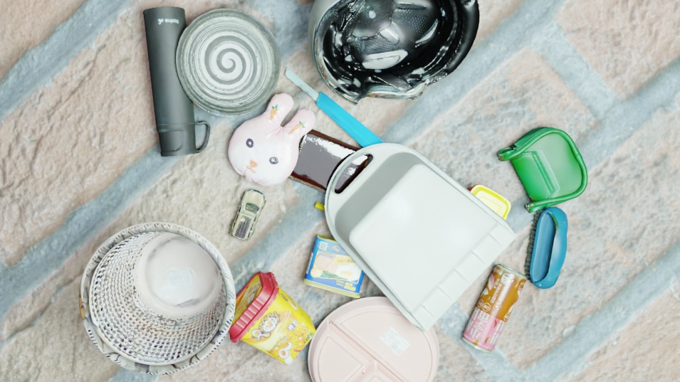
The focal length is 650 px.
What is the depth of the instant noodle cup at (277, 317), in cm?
109.7
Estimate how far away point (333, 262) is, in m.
1.090
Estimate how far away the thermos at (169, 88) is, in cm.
109.7
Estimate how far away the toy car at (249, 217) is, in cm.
112.0
